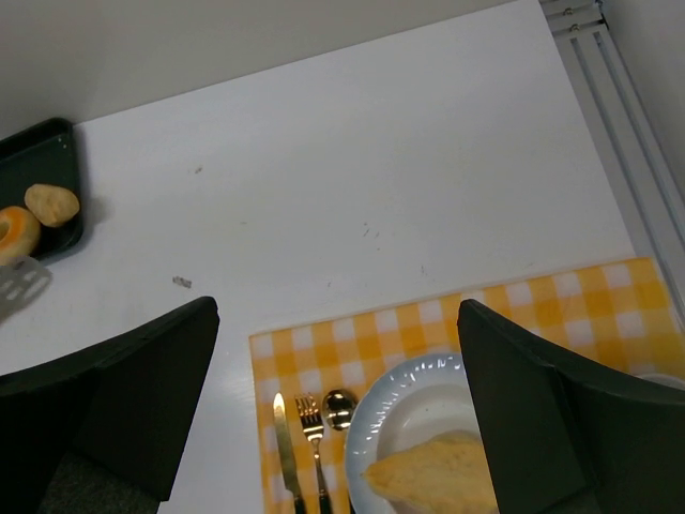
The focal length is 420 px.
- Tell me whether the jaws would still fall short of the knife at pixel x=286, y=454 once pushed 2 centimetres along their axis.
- yep
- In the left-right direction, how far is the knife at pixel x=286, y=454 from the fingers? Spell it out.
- left by seven centimetres
